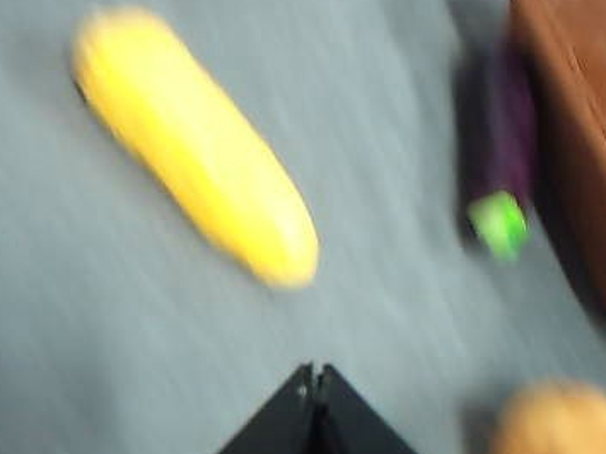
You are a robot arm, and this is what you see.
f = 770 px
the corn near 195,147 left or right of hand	left
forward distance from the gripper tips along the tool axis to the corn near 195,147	18.9 cm
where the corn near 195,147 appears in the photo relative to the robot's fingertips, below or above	above
